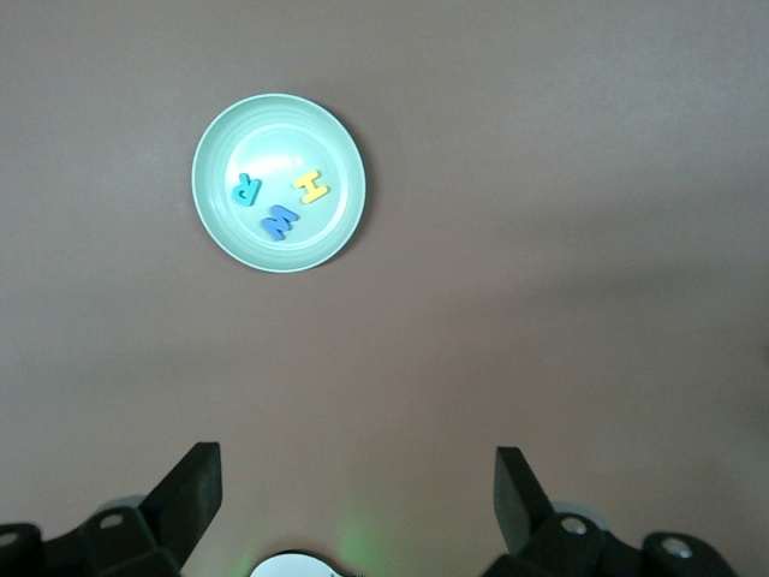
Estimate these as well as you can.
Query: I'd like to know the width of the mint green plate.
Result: 20.1 cm
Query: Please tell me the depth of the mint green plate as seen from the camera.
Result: 53.3 cm
